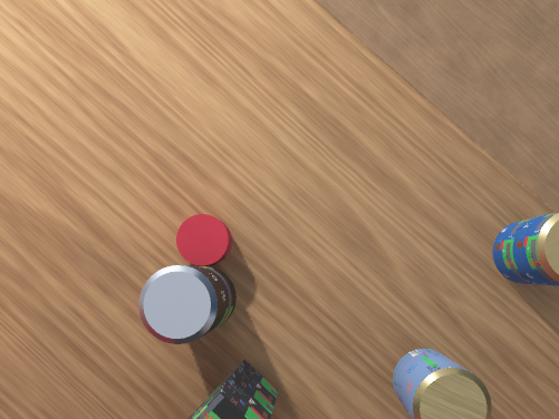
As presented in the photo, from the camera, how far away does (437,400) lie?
493 millimetres

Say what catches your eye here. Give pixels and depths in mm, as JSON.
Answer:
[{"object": "cylinder", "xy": [203, 240], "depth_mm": 614}, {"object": "can", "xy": [185, 302], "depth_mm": 505}]

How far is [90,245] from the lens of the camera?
0.647 meters

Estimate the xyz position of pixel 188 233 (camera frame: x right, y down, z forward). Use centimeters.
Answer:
(-7.4, 2.0, 61.5)

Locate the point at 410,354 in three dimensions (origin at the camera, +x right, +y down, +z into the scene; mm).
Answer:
(107, 119, 610)

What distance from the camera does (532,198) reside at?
63.4 cm

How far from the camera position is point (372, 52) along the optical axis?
0.650 m

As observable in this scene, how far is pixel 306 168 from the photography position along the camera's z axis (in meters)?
0.644

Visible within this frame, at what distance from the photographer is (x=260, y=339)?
634 mm

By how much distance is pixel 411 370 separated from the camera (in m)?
0.554

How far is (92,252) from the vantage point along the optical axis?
646 mm
